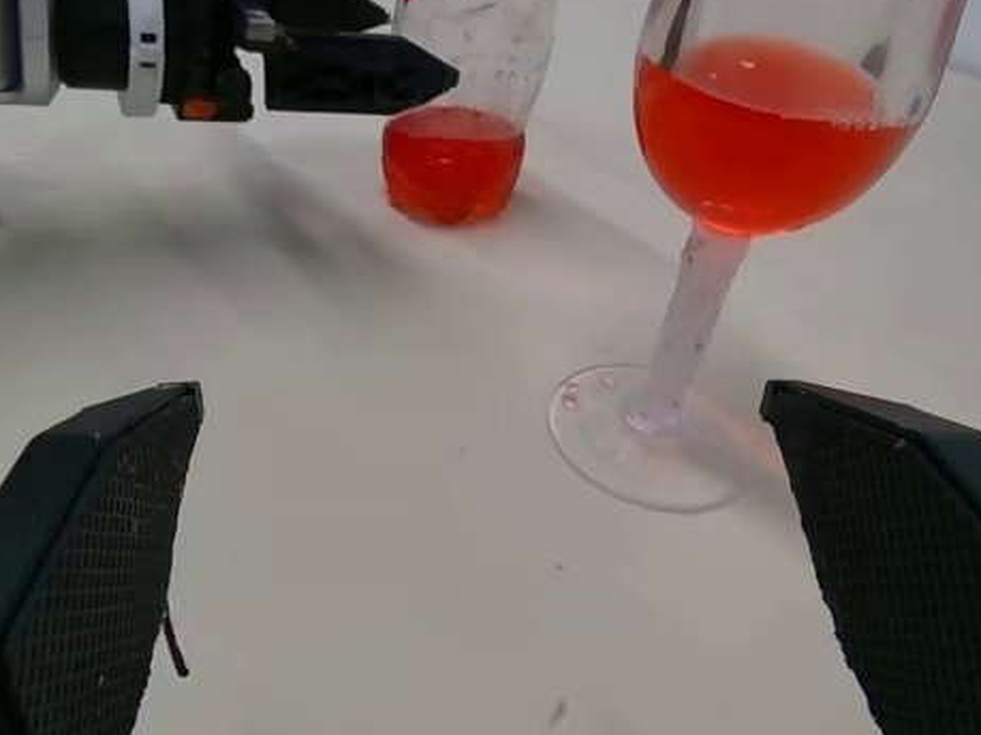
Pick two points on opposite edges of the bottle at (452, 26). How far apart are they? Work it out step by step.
Real span ≈ 6.4 cm
Edges: (396, 18), (549, 40)
Span in the image = √((549 − 396)² + (40 − 18)²) = 155 px
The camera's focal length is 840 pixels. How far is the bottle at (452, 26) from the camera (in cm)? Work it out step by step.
Distance from the camera = focal length × real span ÷ span in the image = 840 × 6.4 ÷ 155 = 34.7 cm
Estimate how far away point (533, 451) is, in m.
0.274
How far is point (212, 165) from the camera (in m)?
0.412
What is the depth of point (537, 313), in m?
0.335
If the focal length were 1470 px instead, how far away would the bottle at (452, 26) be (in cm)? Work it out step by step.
Distance from the camera = focal length × real span ÷ span in the image = 1470 × 6.4 ÷ 155 = 60.7 cm
